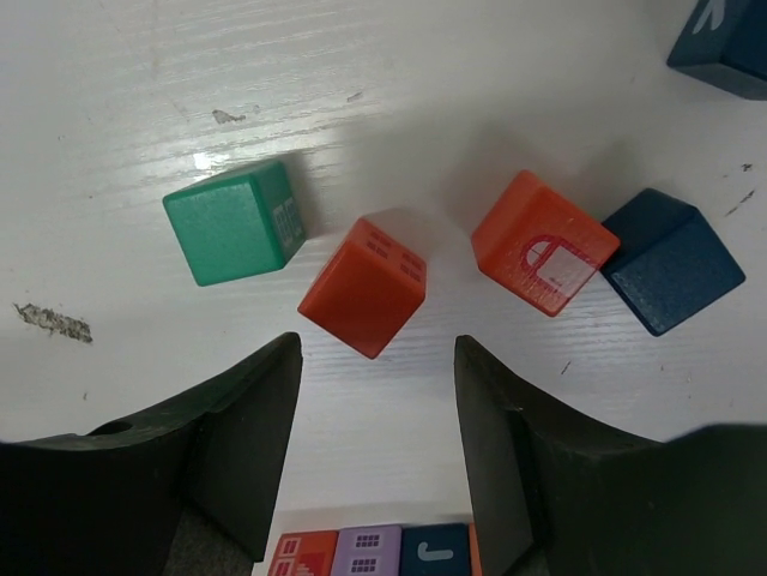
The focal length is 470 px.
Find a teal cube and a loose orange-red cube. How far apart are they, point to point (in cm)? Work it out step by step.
Teal cube: pixel (234, 221), depth ≈ 13.6 cm
Loose orange-red cube: pixel (362, 286), depth ≈ 14.0 cm
Gap in the image plane ≈ 4.1 cm
Depth gap = 14.0 - 13.6 = 0.4 cm
Straight-line distance = √(gap in the image plane² + depth gap²) = √(4.1² + 0.4²) = 4.1 cm
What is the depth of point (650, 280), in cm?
13.4
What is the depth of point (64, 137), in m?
0.16
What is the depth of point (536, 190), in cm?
13.0
